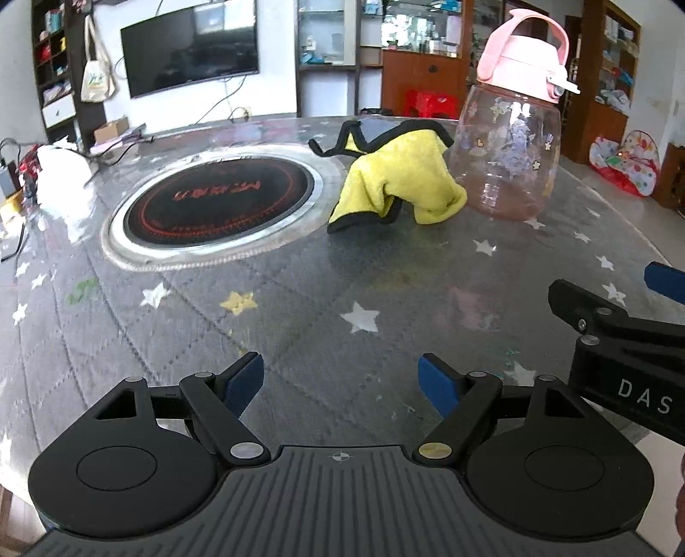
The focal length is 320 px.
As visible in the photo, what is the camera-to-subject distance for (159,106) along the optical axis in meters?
1.882

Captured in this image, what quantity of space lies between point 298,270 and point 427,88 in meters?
2.493

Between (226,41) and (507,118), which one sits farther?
(226,41)

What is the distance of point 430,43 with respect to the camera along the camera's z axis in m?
2.017

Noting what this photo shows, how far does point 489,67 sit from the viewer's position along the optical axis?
0.744 ft

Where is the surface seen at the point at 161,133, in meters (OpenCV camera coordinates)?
(-1.367, -1.129, 1.970)

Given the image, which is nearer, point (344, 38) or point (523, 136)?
point (523, 136)

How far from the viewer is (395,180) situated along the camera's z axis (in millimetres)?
240

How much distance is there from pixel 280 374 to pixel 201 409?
0.104m

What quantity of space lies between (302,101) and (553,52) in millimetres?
2175

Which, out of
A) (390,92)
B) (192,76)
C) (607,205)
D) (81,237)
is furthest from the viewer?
(390,92)

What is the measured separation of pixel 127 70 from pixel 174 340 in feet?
8.389

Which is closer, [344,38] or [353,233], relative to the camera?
[353,233]

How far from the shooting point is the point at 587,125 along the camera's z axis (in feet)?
7.981

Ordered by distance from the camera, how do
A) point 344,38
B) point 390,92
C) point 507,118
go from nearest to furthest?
point 507,118, point 344,38, point 390,92

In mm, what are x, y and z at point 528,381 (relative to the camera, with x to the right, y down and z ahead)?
(116, 61, 168)

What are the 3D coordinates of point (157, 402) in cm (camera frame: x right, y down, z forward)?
(-5.6, 3.6, 8.1)

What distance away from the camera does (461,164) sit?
1.004 ft

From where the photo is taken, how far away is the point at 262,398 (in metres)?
0.165

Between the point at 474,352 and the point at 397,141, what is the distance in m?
0.176

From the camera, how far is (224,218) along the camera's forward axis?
311 millimetres

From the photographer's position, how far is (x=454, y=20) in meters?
1.854

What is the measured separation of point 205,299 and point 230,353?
56mm
